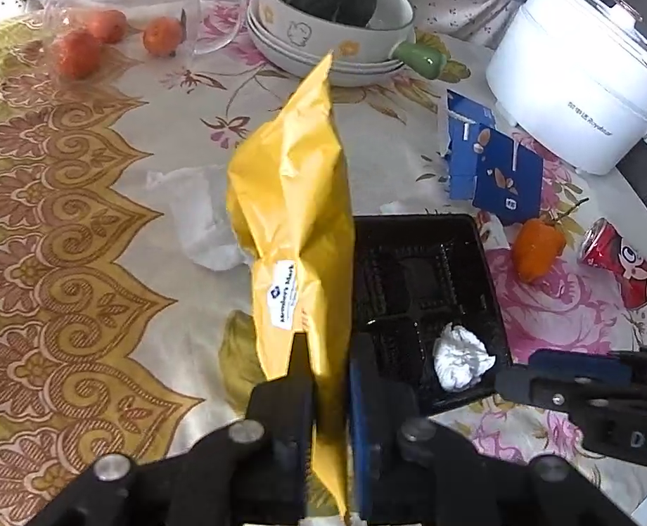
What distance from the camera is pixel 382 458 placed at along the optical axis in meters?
0.073

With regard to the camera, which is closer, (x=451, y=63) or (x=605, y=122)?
(x=605, y=122)

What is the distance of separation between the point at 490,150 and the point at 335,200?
27.1 cm

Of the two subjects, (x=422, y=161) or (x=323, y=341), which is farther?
(x=422, y=161)

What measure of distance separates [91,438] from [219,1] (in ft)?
1.448

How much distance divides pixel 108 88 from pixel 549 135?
444 millimetres

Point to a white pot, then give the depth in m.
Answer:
(582,99), 0.370 m

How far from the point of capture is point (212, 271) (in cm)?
24.9

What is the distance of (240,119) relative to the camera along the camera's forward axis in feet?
1.072

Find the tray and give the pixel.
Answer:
(420,289)

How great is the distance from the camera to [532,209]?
349 mm

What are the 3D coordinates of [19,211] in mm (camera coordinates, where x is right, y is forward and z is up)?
(-193, 224, 30)

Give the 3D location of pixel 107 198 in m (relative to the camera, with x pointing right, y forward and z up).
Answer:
(-0.139, 0.252, 0.040)

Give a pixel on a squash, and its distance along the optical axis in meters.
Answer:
(329, 15), 0.321 meters

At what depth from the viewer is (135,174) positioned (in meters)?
0.267

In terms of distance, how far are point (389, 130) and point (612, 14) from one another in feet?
1.052

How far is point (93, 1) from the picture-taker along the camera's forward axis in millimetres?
240

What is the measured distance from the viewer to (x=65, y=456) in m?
0.168

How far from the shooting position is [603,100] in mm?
359

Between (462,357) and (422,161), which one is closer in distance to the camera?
(462,357)

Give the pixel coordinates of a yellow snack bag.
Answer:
(297, 233)

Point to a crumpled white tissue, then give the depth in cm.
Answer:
(202, 219), 22.3 cm
